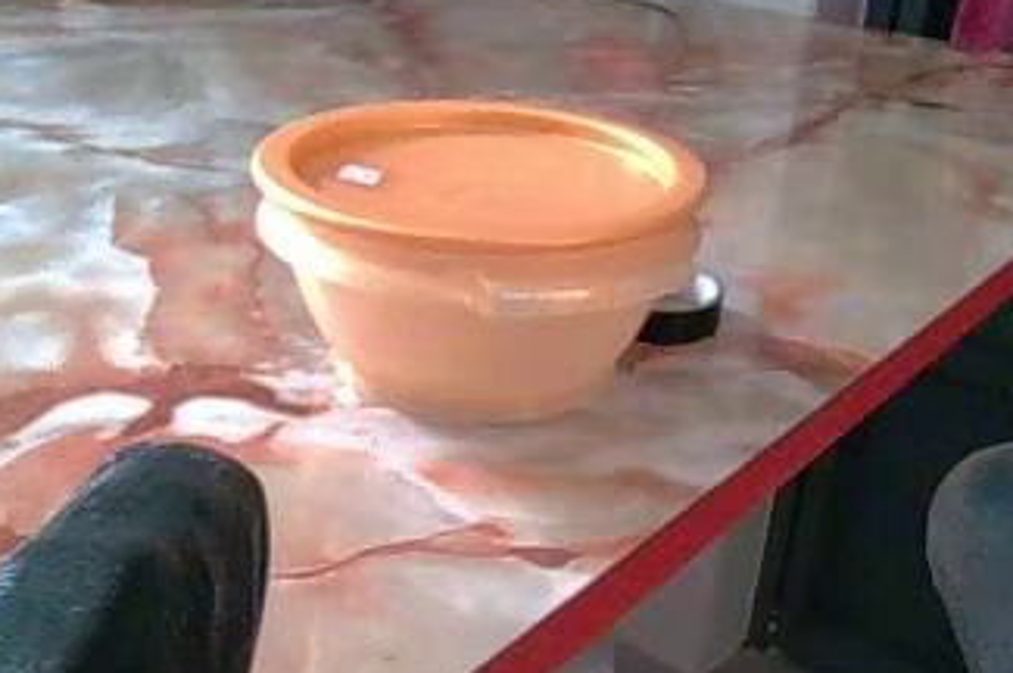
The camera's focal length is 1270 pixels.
Operator: For a two-finger grasp, how wide is the bowl in m?
Robot: 0.108 meters
